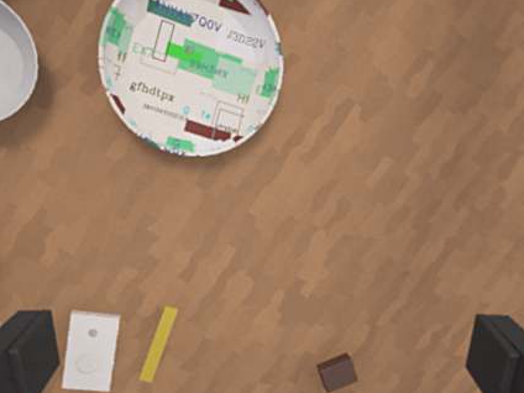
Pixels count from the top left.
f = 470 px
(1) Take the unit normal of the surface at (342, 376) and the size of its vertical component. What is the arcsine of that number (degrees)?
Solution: 90 deg
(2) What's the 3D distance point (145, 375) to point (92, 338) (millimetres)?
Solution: 63 mm
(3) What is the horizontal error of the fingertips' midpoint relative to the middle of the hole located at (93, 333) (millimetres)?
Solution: 171 mm
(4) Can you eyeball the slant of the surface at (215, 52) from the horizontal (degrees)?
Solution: 0 deg
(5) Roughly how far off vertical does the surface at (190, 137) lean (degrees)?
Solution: 48 deg
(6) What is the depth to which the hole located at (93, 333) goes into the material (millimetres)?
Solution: 6 mm
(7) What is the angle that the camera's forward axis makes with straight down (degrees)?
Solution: 13 deg
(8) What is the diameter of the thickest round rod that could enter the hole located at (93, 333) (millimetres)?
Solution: 9 mm
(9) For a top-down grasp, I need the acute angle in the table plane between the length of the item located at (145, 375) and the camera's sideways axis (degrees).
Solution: 69 deg
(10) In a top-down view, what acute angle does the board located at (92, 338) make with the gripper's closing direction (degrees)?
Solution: 80 deg
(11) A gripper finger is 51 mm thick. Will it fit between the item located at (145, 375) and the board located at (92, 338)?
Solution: no
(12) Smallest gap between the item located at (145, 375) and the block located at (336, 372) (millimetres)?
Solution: 157 mm
